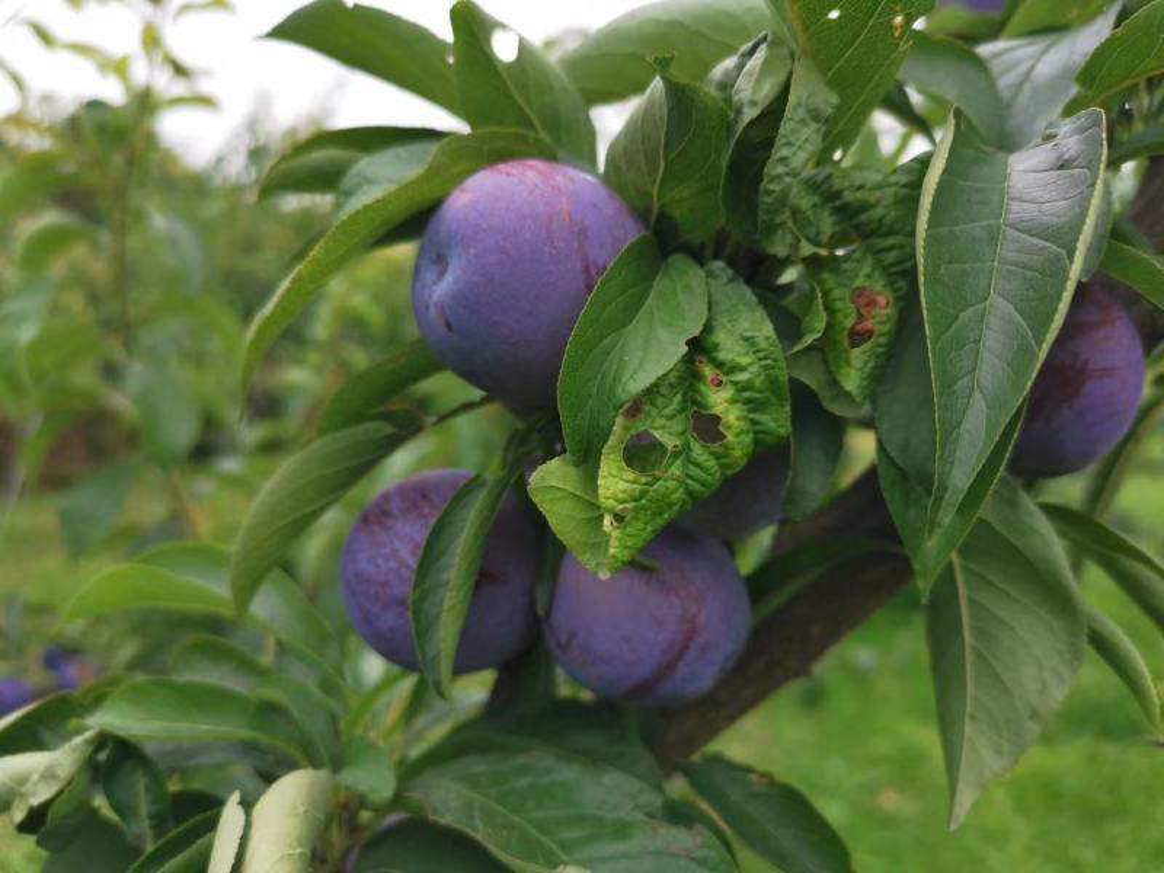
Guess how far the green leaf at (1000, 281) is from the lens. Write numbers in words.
thirty-one centimetres
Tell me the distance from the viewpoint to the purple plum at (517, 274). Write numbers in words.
thirty-five centimetres
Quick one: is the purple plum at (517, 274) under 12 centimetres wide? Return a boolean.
true
